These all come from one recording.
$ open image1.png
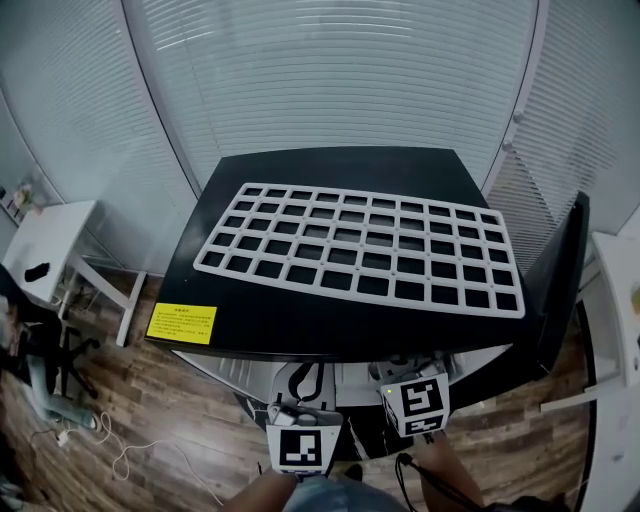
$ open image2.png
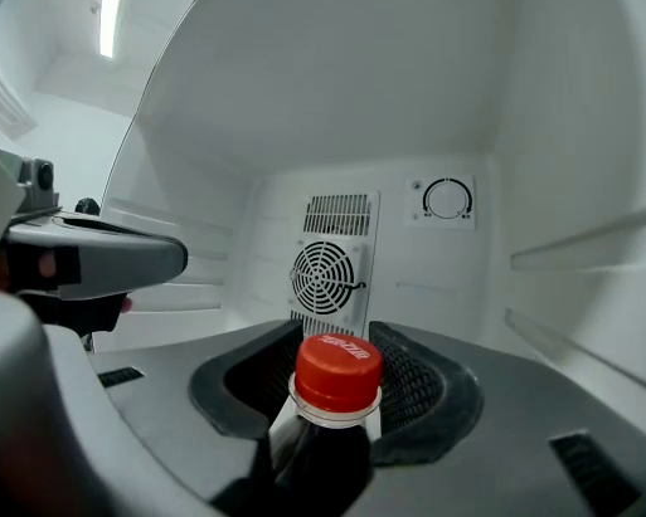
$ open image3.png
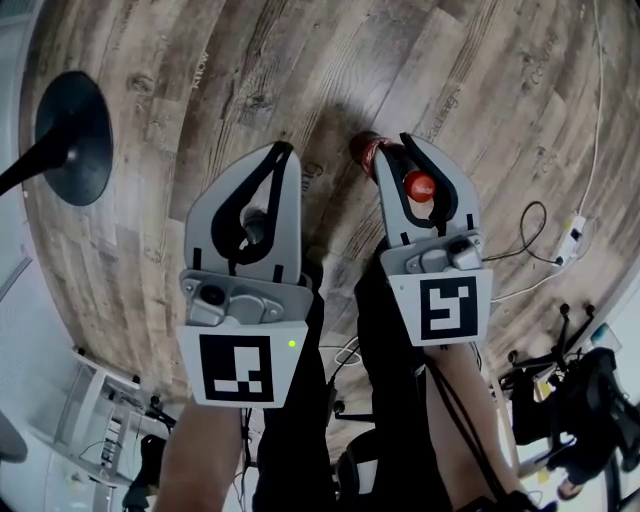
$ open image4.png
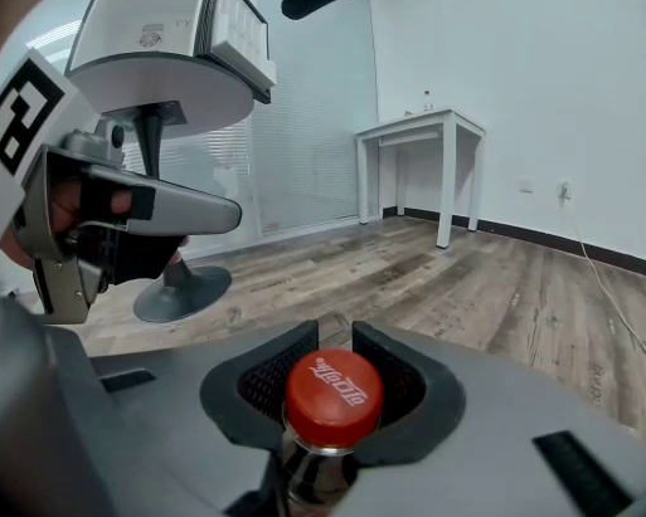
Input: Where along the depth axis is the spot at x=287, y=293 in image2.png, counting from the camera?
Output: approx. 25.1 centimeters
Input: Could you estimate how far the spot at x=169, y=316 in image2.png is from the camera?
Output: approx. 23.6 centimeters
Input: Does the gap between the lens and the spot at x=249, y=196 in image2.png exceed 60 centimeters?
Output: nope
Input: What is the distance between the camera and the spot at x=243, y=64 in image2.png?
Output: approx. 8.3 centimeters
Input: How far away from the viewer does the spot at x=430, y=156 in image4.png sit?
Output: approx. 130.0 centimeters
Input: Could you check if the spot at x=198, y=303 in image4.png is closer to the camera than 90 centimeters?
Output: yep
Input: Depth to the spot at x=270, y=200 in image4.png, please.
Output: approx. 118.1 centimeters
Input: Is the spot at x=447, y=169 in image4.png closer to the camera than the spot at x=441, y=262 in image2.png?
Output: nope
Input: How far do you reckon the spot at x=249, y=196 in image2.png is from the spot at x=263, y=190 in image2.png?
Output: approx. 3.1 centimeters
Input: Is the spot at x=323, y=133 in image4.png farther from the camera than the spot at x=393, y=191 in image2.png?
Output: yep
